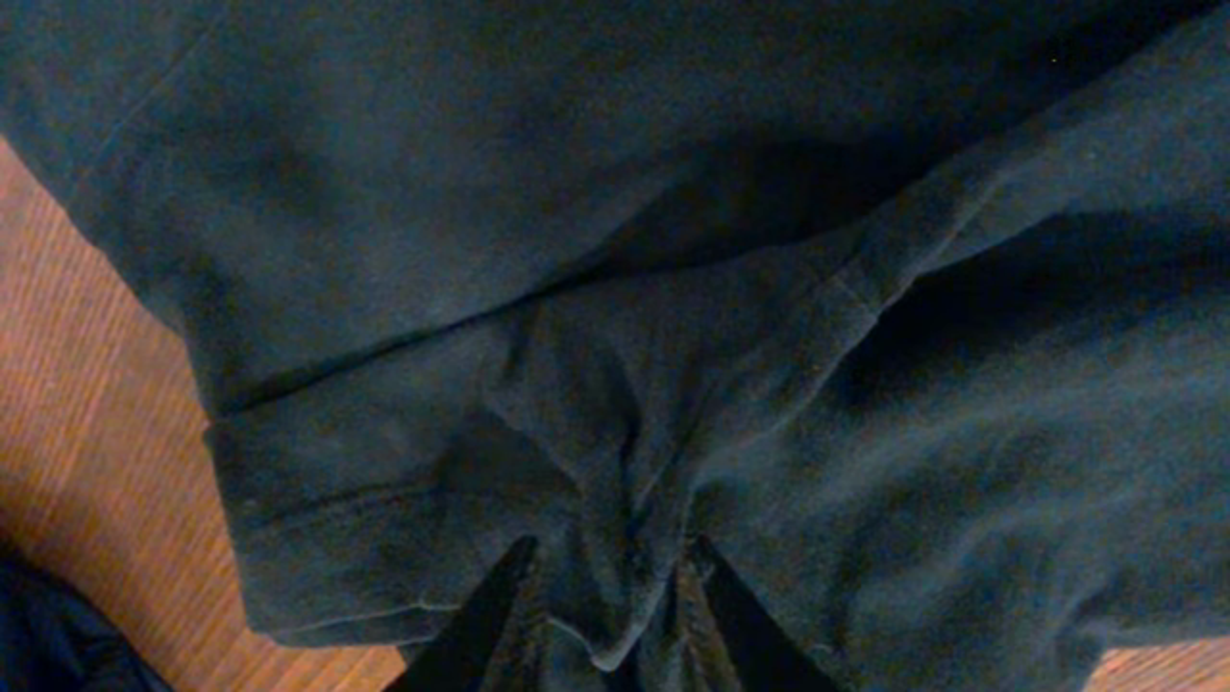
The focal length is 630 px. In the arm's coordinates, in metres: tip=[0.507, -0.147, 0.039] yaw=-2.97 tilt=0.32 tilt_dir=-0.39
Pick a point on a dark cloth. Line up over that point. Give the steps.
Dark cloth: at (625, 277)
Where the gripper would land: (645, 494)
Offset right in the image ~ -0.009 m
Offset up in the image ~ 0.038 m
Image right, in the arm's axes = (cos(yaw), sin(yaw)) = (cos(-2.97), sin(-2.97)) = (-0.985, -0.171)
Image up, in the arm's axes = (-sin(yaw), cos(yaw)) = (0.171, -0.985)
Move = offset right * image right + offset up * image up = -0.009 * (-0.985, -0.171) + 0.038 * (0.171, -0.985) = (0.015, -0.036) m
New position = tip + move = (0.507, -0.147) + (0.015, -0.036) = (0.522, -0.183) m
Distance to move = sqrt(0.015**2 + (-0.036)**2) = 0.039 m
Lined up before moving (within 0.02 m)? 0.039 >= 0.02, so no
